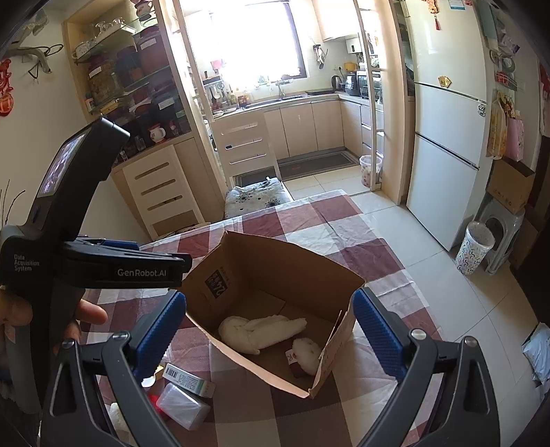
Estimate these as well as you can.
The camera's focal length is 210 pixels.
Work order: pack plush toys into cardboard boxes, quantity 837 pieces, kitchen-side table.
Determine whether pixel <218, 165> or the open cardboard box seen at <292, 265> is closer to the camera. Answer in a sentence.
When pixel <218, 165> and the open cardboard box seen at <292, 265> are compared by distance to the camera, the closer is the open cardboard box seen at <292, 265>.
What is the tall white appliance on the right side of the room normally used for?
It is a refrigerator, used to keep food and drinks cold.
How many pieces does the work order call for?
The work order calls for 837 pieces.
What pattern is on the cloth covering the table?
Checks or plaid
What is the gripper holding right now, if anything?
The gripper isn't holding anything; its jaws are open and empty.
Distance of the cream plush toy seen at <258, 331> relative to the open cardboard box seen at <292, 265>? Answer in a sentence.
Between the open cardboard box seen at <292, 265> and the cream plush toy seen at <258, 331>, the distance is 12.7 cm.
